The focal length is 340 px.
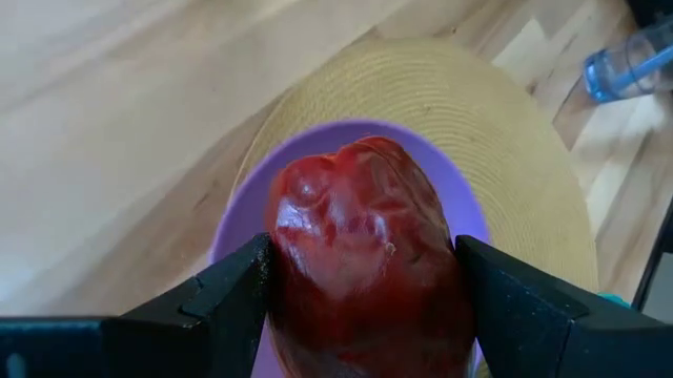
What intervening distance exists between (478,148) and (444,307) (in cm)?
24.2

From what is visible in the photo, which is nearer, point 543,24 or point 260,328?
point 260,328

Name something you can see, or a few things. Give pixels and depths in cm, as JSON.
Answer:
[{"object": "red fruit", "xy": [362, 252], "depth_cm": 8.8}]

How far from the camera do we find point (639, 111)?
46.0cm

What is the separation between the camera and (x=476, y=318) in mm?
92

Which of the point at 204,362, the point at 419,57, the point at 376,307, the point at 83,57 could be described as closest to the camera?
the point at 204,362

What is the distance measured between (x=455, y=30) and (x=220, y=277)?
0.317 meters

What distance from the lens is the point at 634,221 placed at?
1.370ft

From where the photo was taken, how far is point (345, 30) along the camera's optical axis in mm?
254

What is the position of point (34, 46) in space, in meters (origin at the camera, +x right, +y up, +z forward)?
(-0.150, 0.072, 0.167)

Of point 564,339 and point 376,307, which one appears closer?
point 564,339

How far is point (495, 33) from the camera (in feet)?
1.101

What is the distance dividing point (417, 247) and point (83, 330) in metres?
0.073

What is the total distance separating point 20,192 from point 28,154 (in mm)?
18

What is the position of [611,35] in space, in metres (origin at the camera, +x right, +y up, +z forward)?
(0.363, 0.209, 0.448)

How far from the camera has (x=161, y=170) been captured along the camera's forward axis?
0.186m

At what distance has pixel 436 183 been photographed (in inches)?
9.54

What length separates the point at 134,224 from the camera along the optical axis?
0.580 feet
